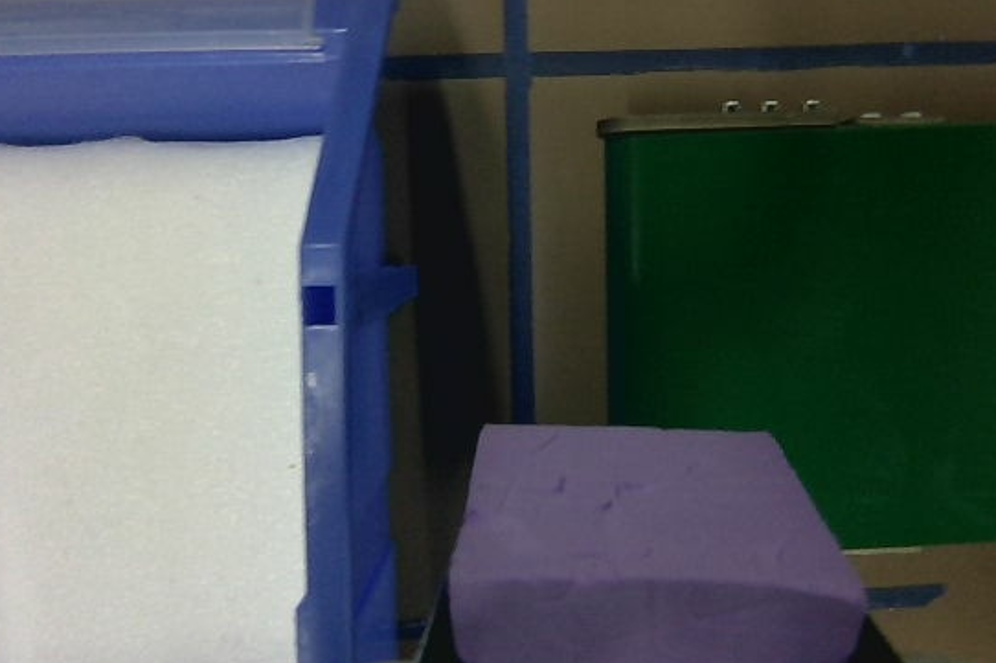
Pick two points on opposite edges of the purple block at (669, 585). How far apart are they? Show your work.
Actual size ≈ 6.4 cm
Edge pixels: (449, 585), (860, 585)
Size in pixels = 860 − 449 = 411 px
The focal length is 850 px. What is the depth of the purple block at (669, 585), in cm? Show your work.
Depth = focal length × actual size ÷ size in pixels = 850 × 6.4 ÷ 411 = 13.2 cm
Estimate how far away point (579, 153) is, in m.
0.36
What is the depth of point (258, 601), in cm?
34.0
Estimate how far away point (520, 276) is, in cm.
36.1
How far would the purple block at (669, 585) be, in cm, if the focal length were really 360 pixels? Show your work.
Depth = focal length × actual size ÷ size in pixels = 360 × 6.4 ÷ 411 = 5.6 cm
